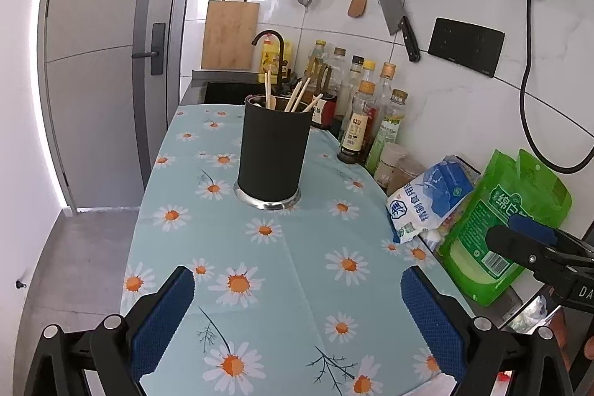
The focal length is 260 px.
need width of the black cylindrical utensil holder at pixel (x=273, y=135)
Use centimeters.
9.9 centimeters.
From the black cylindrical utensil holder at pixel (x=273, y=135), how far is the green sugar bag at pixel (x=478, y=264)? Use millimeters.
368 millimeters.
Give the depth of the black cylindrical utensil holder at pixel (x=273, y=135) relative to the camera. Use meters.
0.360 meters.
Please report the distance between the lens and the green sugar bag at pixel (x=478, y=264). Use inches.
12.6 inches.
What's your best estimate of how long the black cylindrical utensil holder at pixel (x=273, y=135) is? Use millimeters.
193 millimeters.
